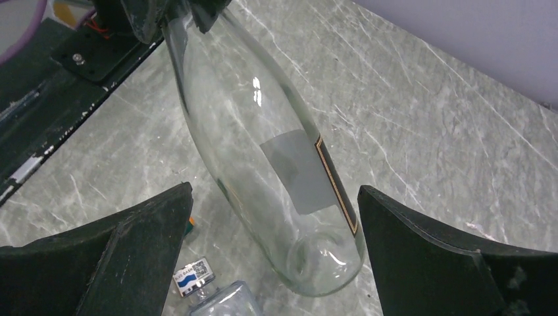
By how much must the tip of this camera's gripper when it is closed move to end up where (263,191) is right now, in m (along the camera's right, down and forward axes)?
(-0.007, 0.004, 0.031)

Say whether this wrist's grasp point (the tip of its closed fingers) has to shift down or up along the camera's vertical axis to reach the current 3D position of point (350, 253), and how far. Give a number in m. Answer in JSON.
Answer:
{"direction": "down", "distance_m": 0.050}

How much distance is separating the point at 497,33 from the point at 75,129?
62.7 cm

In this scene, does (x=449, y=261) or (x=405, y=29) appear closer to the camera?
(x=449, y=261)

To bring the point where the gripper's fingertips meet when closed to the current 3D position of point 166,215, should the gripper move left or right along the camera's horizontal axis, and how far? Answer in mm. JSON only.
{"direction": "left", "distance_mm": 44}

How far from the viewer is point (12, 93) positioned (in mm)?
323

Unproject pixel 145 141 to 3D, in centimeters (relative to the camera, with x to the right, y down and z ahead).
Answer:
(-16.4, -1.8, 33.7)

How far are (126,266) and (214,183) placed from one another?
246 mm

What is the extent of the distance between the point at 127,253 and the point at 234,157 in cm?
9.5

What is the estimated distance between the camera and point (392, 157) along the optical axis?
1.294ft

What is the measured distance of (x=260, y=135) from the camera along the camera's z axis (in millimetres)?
176

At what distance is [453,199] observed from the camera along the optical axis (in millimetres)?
389

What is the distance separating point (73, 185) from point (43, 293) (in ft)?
0.983

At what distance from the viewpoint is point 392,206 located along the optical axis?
4.25 inches

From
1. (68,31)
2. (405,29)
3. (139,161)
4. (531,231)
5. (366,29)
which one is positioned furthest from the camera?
(405,29)

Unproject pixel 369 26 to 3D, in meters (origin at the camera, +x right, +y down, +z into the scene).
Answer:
(0.144, -0.220, 0.480)

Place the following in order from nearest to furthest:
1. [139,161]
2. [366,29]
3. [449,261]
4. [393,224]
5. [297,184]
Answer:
[449,261], [393,224], [297,184], [139,161], [366,29]

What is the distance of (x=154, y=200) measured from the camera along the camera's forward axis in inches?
4.63

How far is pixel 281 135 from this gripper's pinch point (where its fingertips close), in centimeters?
4.2

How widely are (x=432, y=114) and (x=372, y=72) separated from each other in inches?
4.39

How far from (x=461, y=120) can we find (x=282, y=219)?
15.44 inches

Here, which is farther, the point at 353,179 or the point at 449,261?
the point at 353,179

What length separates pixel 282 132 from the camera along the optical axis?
177mm

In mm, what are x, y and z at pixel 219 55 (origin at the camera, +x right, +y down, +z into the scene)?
(-40, -63, 177)

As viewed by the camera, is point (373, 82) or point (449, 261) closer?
point (449, 261)

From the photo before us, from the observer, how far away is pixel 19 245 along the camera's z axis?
0.906 ft

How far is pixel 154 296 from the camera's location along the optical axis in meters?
0.110
